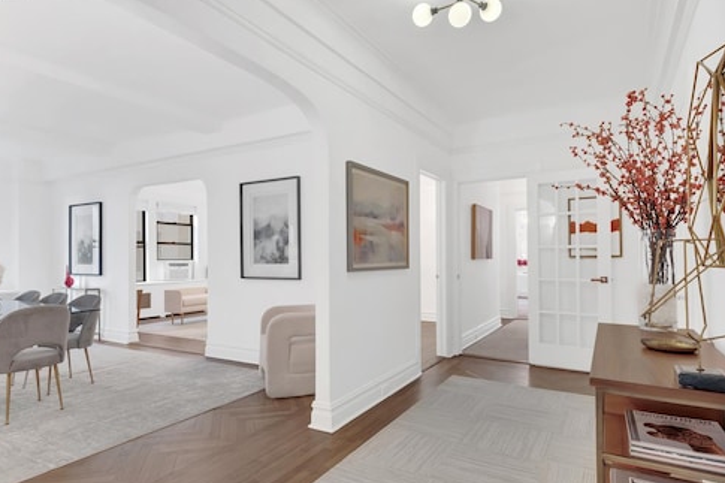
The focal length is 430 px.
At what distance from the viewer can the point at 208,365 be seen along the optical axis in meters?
4.75

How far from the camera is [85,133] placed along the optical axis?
17.8 feet

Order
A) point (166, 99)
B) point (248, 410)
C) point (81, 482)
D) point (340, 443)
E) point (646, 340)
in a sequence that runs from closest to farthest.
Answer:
point (646, 340) < point (81, 482) < point (340, 443) < point (248, 410) < point (166, 99)

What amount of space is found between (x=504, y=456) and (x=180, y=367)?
359cm

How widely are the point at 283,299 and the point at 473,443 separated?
265 cm

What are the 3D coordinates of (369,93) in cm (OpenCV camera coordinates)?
(5, -119, 355)

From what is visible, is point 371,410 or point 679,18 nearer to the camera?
point 679,18

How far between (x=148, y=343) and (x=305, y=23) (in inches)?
202

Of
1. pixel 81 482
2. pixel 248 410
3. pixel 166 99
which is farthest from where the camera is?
pixel 166 99

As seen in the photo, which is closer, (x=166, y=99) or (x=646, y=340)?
(x=646, y=340)

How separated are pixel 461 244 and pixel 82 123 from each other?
15.7ft

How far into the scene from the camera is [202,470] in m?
2.41

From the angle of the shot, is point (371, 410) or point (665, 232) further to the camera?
point (371, 410)

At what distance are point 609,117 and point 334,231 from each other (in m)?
3.27

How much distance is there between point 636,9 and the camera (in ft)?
9.80

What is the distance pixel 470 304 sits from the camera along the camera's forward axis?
6.01 metres

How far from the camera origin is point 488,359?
5.12 meters

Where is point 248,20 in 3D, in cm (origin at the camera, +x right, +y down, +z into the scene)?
(-62, -118, 234)

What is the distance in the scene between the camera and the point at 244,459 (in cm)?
253

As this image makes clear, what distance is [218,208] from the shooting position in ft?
17.2

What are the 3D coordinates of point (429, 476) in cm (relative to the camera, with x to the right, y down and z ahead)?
(37, 132, 237)

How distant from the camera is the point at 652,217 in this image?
1.71m

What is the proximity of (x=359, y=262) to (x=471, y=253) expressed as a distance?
122 inches
